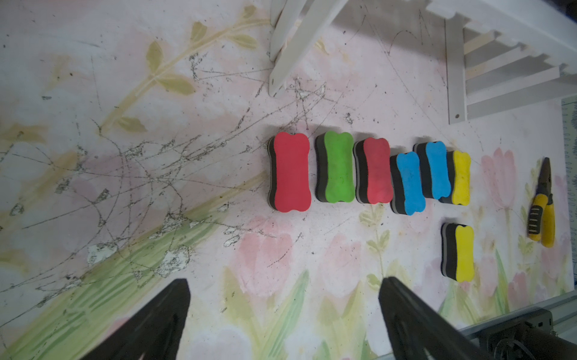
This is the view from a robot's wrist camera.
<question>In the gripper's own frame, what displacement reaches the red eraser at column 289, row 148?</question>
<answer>right: 0.5 cm, up: 2.3 cm and forward: 12.2 cm</answer>
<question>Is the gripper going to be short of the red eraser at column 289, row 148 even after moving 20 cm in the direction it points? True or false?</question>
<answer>false</answer>
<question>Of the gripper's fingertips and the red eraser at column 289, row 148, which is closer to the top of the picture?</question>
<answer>the red eraser at column 289, row 148</answer>
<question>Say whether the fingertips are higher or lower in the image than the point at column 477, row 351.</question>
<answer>higher</answer>
